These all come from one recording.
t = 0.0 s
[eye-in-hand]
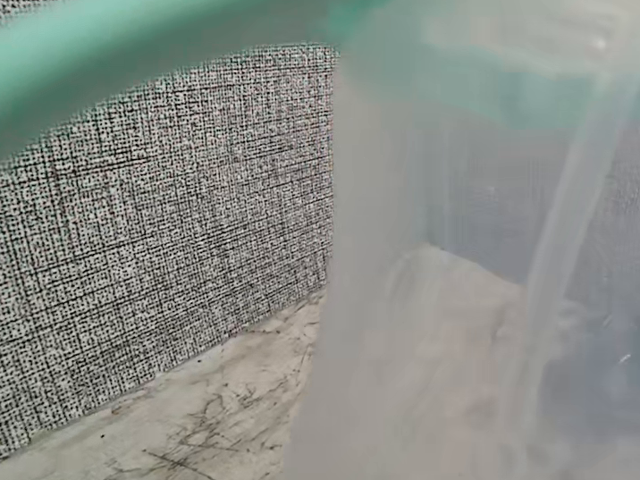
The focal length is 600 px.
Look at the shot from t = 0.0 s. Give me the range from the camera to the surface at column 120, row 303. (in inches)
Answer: Roughly 24.5 in from the viewpoint.
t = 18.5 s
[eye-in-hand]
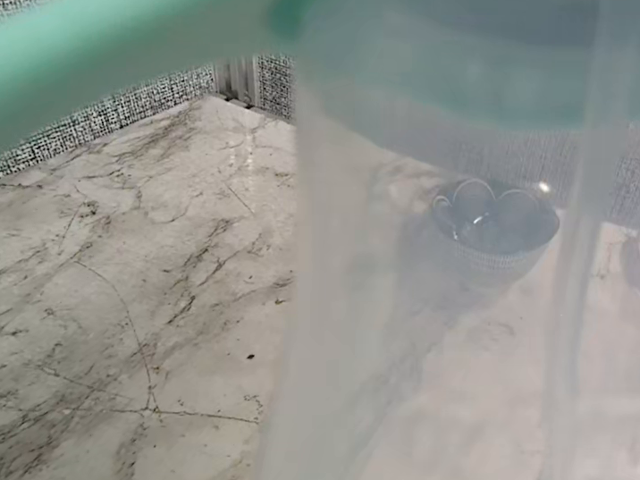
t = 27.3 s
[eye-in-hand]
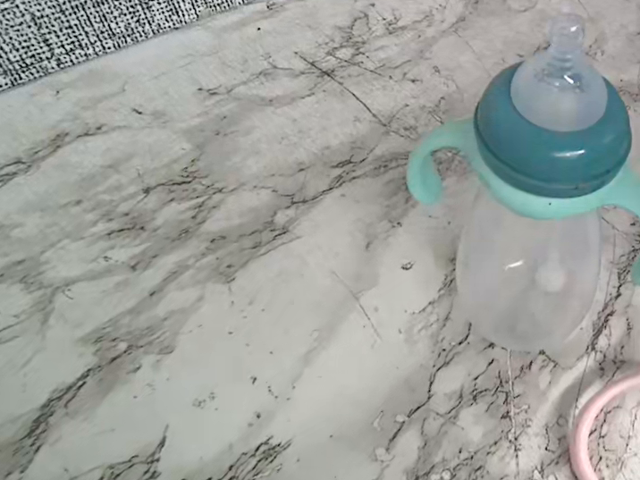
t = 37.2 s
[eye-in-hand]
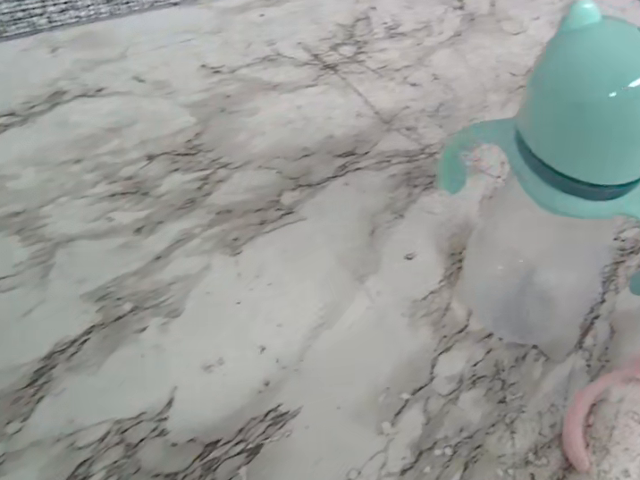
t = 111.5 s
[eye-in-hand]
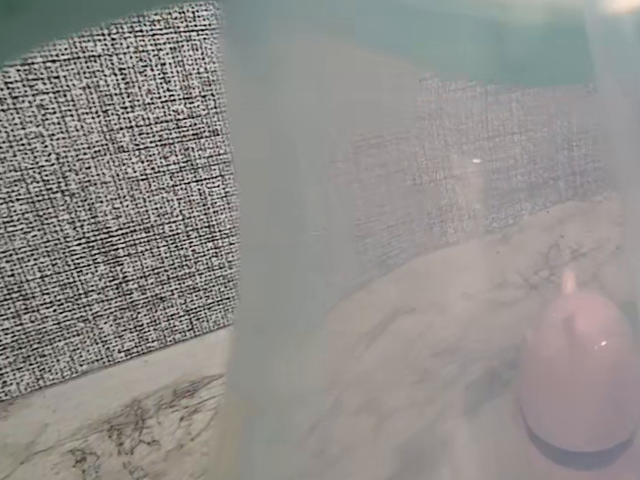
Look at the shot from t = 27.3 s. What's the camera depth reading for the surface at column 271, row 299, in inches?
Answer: The depth is 14.0 in.
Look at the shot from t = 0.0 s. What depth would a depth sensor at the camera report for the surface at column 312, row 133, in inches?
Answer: Close to 29.2 in.
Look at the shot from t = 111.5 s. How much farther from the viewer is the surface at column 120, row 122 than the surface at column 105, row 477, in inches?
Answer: Something like 3.6 in.
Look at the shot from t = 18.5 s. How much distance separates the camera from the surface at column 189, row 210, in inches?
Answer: Roughly 22.7 in.
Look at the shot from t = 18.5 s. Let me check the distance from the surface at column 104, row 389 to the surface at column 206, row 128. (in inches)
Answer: It's about 12.7 in.
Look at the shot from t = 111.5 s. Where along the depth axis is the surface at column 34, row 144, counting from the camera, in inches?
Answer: Depth: 22.4 in.
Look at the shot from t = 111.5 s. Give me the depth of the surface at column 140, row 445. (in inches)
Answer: About 19.8 in from the camera.
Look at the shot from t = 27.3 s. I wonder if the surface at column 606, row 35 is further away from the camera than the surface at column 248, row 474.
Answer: yes
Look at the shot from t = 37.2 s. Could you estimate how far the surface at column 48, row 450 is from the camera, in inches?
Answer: Close to 12.2 in.
